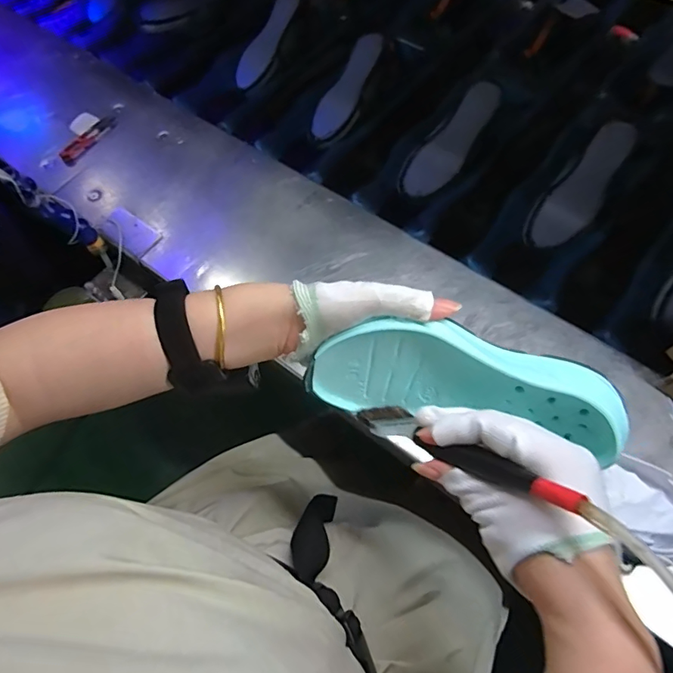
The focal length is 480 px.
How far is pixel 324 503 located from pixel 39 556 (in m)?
0.32

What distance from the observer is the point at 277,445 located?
64.0 centimetres

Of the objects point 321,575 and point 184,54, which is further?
point 184,54

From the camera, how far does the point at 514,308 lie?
0.55 metres

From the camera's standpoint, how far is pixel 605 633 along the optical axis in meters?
0.22

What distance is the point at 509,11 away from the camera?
855 mm

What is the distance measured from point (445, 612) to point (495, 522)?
0.19 m

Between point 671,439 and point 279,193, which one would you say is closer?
point 671,439

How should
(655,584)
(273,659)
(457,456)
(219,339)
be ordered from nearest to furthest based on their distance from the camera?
(273,659), (457,456), (219,339), (655,584)

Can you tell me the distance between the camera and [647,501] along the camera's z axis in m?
0.42

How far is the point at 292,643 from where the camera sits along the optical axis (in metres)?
0.25

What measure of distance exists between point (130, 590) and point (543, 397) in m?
0.27

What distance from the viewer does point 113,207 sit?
665 millimetres

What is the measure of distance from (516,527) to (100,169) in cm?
71.2

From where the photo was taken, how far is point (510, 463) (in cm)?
26.3

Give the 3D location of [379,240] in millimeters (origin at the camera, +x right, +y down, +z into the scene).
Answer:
(55, -124, 612)

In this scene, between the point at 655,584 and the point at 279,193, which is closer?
the point at 655,584

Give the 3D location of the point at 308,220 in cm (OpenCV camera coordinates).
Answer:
(-3.8, -15.4, 62.8)

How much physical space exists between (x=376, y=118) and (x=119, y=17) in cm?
59.4

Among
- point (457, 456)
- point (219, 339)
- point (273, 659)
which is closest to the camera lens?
point (273, 659)

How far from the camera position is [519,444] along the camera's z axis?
0.848ft

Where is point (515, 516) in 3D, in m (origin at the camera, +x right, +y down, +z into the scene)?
(0.094, 0.095, 0.251)

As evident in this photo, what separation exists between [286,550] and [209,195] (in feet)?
1.53
